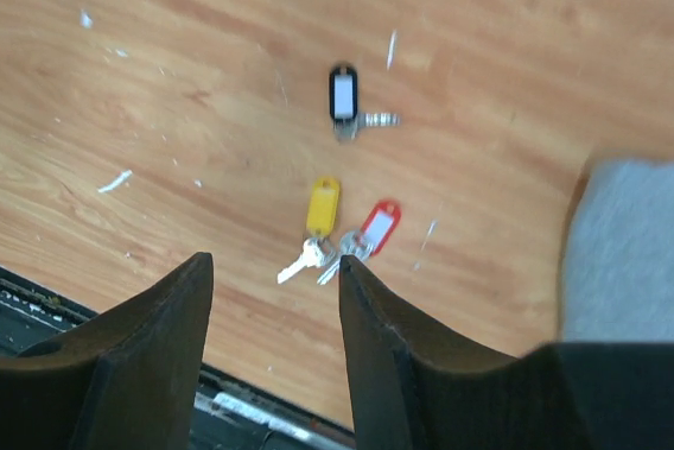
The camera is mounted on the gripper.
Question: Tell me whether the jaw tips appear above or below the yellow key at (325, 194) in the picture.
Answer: below

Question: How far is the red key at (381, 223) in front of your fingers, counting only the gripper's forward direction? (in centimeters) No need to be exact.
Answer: 14 centimeters

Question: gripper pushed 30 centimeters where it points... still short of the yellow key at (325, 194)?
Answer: nope

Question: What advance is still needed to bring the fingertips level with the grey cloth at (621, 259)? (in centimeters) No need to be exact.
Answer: 10 centimeters

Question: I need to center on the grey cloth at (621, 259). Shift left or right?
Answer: right

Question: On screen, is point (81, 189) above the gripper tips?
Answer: yep

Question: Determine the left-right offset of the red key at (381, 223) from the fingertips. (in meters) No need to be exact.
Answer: 0.08 meters to the right

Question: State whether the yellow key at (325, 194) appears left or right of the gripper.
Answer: right

